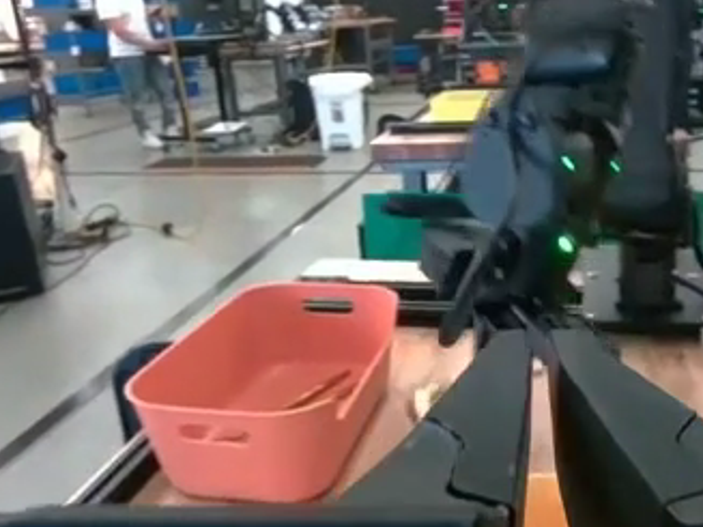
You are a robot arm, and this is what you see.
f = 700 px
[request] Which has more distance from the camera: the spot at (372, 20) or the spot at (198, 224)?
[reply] Comparing how far the spot at (198, 224) and the spot at (372, 20) are from the camera, the farther is the spot at (372, 20).
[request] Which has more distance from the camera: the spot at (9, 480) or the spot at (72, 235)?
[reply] Comparing how far the spot at (72, 235) and the spot at (9, 480) are from the camera, the farther is the spot at (72, 235).
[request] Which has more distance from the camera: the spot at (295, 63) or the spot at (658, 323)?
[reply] Comparing how far the spot at (658, 323) and the spot at (295, 63) are from the camera, the farther is the spot at (295, 63).
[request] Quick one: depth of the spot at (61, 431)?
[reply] The camera sees the spot at (61, 431) at a depth of 7.6 feet.
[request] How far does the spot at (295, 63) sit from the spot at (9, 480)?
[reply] The vector from the spot at (9, 480) to the spot at (295, 63) has a length of 14.3 feet.
